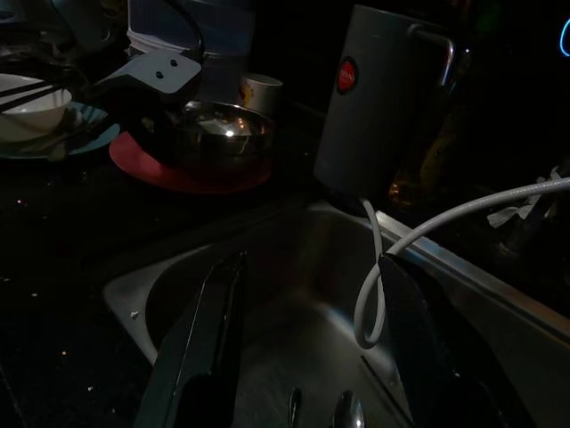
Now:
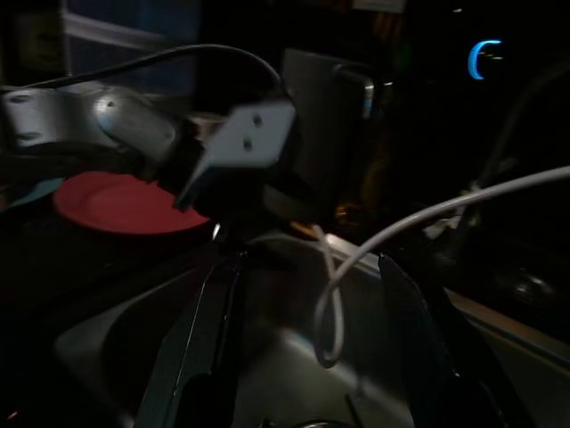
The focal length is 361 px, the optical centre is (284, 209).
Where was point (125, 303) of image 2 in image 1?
[170, 259]
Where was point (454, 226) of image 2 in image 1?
[523, 215]
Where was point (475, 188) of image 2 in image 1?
[553, 176]
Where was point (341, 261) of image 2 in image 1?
[391, 242]
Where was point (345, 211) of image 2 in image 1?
[397, 189]
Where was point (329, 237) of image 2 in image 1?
[379, 215]
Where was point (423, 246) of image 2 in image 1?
[483, 234]
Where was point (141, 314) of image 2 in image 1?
[184, 271]
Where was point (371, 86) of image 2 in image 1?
[451, 50]
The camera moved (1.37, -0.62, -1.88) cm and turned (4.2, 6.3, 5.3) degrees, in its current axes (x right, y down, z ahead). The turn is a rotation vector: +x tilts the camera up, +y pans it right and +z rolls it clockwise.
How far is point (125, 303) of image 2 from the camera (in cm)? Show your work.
In image 1: (170, 259)
Lens distortion: small
Without the rotation = (170, 259) rotated by (-4.2, -6.3, -5.3) degrees = (129, 302)
Disparity in x = 129 - 125 = 4 px, too small to triangulate
Depth by eye: about 38.7 cm
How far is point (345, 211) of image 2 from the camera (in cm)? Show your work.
In image 1: (397, 189)
Lens distortion: small
Without the rotation = (397, 189) rotated by (-4.2, -6.3, -5.3) degrees = (354, 207)
Disparity in x = 354 - 345 = 9 px, too small to triangulate
Depth by eye: about 56.2 cm
